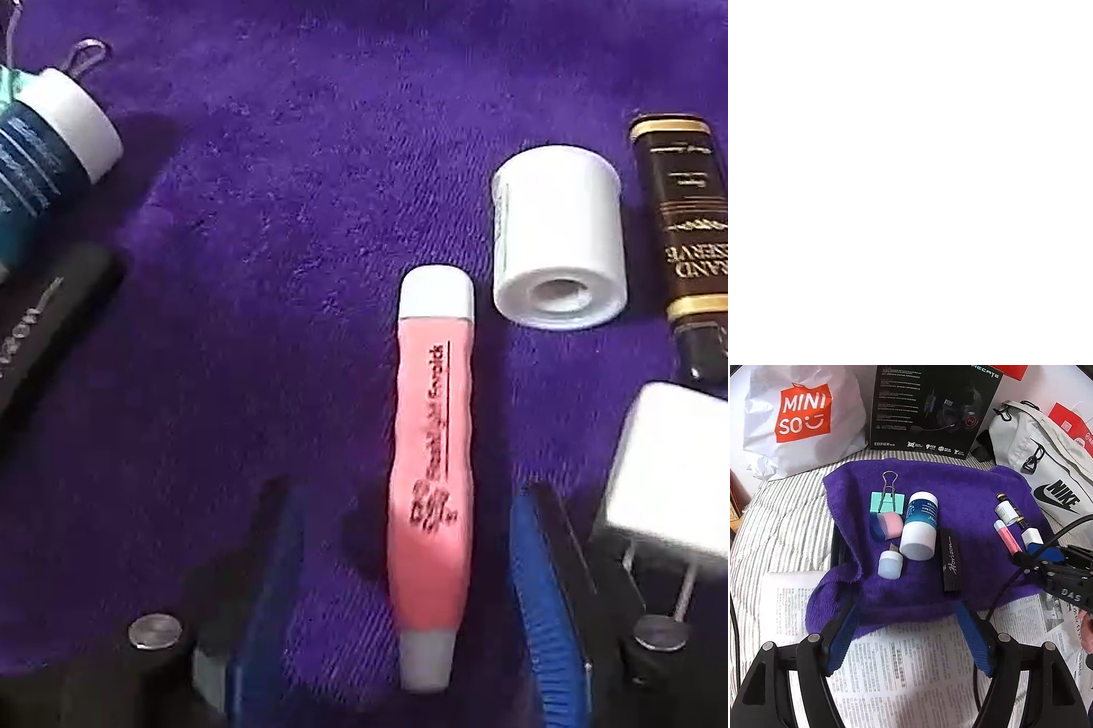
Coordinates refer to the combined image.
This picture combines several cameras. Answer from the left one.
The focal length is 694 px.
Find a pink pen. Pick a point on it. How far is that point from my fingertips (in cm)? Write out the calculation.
Where the fingertips would meet: at (413, 516), depth: about 12.9 cm
Pink pen: at (432, 484), depth: about 13.1 cm
Ahead = object depth - fingertip depth = 13.1 - 12.9 = 0.2 cm
Right of the fingertips: about 0.4 cm
Down from the fingertips: about -0.6 cm
Total distance = sqrt(ahead^2 + right^2 + down^2) = sqrt(0.2^2 + 0.4^2 + (-0.6)^2) = 0.7 cm
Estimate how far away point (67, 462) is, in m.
0.150
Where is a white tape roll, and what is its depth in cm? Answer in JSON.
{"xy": [555, 238], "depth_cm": 13.8}
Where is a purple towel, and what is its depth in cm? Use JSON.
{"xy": [347, 98], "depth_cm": 19.9}
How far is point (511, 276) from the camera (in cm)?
14.0
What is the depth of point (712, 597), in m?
0.125
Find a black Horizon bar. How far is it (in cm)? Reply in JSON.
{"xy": [16, 376], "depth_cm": 15.1}
